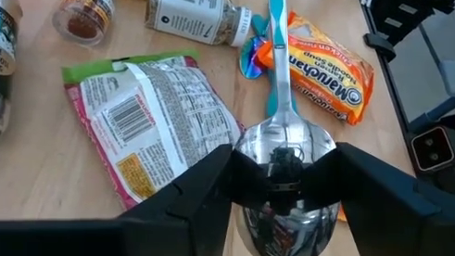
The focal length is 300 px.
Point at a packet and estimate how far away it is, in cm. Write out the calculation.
Pixel: (157, 120)
Opposite edges: (93, 140), (203, 74)
Apparent span = √((203 − 93)² + (140 − 74)²) = 128 px
Physical span ≈ 10.2 cm
Distance from the camera = focal length × physical span / apparent span = 300 × 10.2 / 128 = 23.9 cm
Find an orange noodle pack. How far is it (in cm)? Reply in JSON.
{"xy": [332, 75], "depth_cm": 33.5}
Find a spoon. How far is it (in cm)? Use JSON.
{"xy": [286, 231], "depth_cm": 9.4}
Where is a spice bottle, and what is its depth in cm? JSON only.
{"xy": [190, 12], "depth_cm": 30.2}
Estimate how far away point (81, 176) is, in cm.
21.6
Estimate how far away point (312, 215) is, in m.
0.094
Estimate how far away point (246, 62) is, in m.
0.340
